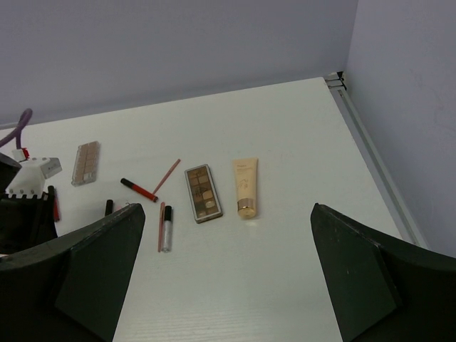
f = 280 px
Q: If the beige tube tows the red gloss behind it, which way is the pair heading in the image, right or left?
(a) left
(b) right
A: b
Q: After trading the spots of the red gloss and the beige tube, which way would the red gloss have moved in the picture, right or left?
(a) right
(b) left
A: a
